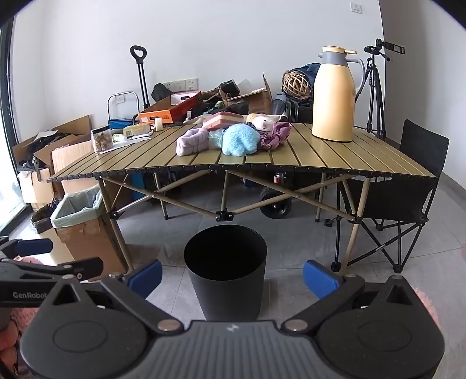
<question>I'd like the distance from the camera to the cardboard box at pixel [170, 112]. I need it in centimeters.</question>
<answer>93.8 centimeters</answer>
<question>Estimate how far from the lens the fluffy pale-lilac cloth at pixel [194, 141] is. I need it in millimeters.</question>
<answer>504 millimeters</answer>
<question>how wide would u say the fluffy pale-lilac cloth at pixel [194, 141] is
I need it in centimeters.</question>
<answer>8.2 centimeters</answer>
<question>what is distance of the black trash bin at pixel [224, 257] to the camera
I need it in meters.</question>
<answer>0.689 meters</answer>
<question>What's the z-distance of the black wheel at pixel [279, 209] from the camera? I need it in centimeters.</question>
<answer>110.1 centimeters</answer>
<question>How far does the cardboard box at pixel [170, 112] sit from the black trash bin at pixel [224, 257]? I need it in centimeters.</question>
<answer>72.3 centimeters</answer>
